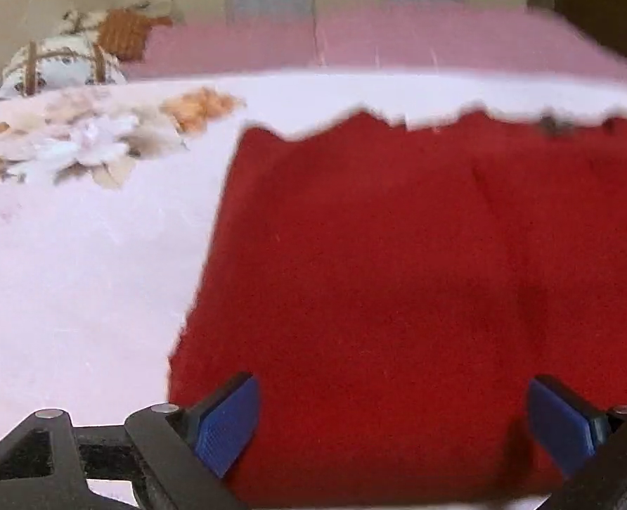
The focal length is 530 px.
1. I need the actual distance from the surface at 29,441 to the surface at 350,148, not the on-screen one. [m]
0.233 m
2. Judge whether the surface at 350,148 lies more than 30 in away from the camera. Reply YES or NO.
NO
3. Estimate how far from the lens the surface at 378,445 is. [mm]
Maybe 133 mm.
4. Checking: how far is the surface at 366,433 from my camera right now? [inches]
Approximately 5.3 in.
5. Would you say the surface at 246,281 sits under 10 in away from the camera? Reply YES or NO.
YES
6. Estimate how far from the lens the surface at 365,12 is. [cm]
It's 178.7 cm away.
